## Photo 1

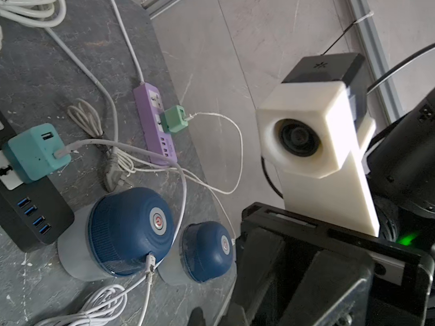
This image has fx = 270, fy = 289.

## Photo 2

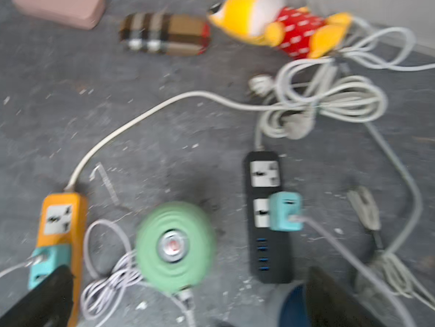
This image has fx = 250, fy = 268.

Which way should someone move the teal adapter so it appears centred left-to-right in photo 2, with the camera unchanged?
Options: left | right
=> left
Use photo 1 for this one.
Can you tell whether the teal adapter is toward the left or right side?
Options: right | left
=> left
